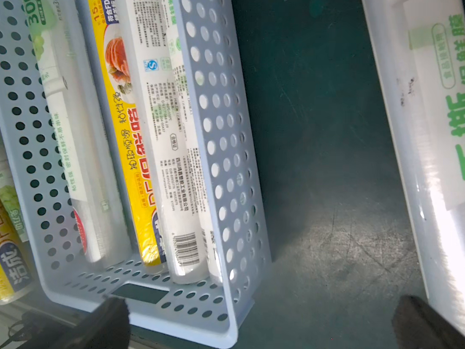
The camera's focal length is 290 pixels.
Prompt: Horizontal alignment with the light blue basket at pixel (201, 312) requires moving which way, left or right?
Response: left

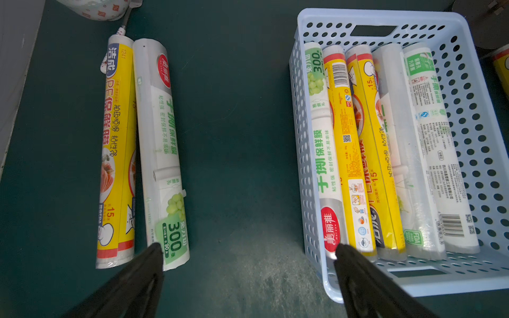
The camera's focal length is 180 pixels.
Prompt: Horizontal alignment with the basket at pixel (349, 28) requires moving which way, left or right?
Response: right

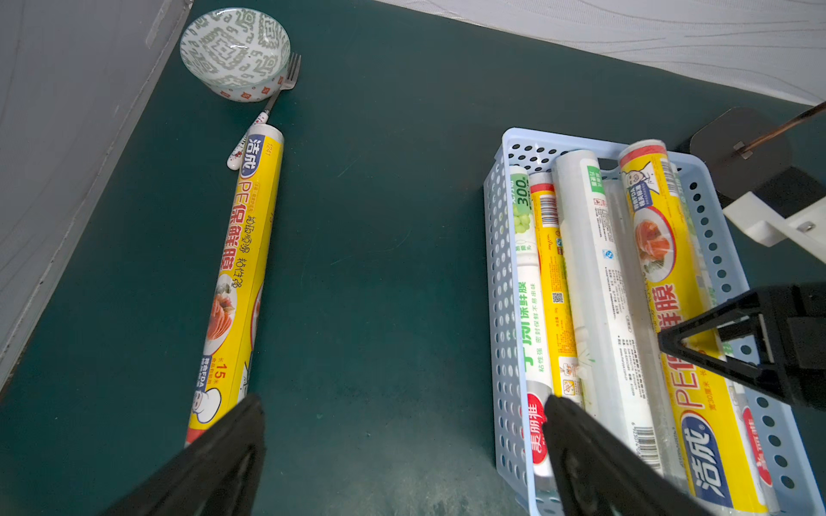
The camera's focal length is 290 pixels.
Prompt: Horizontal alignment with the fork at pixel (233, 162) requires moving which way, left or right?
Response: left

